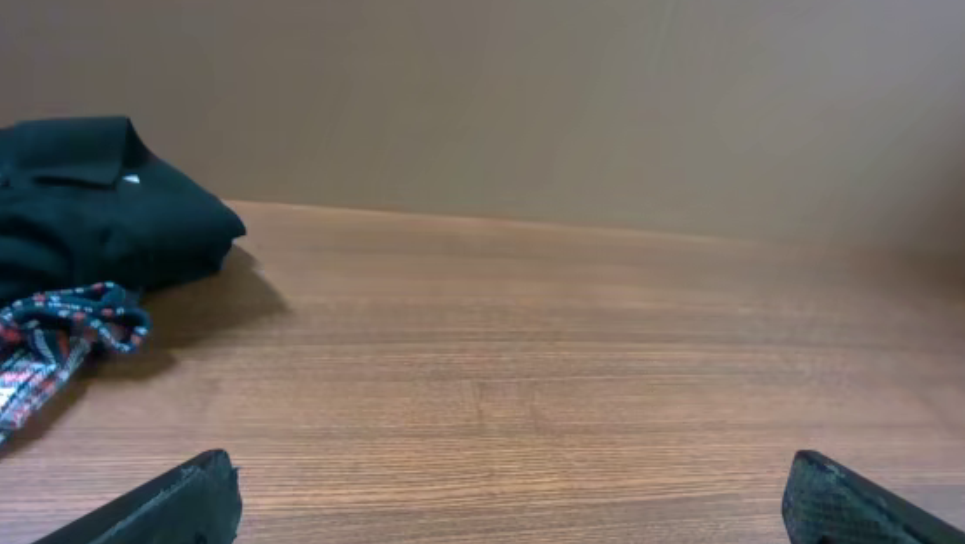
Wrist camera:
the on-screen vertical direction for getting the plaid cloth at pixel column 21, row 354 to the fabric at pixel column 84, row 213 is up
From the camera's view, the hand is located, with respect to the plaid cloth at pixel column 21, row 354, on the right.
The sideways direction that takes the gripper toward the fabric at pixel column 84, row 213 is left.
